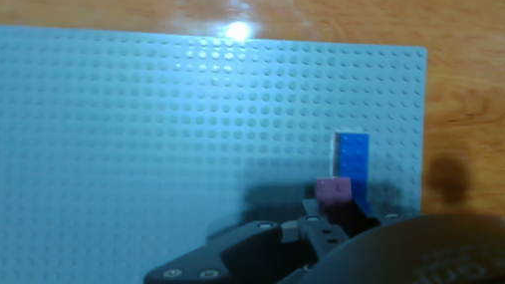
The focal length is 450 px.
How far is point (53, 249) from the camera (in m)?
0.267
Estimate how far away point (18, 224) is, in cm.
26.6
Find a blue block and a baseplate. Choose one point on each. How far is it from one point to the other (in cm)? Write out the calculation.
Blue block: pixel (351, 141), depth ≈ 26.1 cm
Baseplate: pixel (127, 141), depth ≈ 27.2 cm
Offset in the image plane ≈ 13.3 cm
Depth offset = 27.2 − 26.1 = 1.1 cm
Distance = √(offset in the image plane² + depth offset²) = √(13.3² + 1.1²) = 13.3 cm
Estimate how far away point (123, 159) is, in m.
0.272
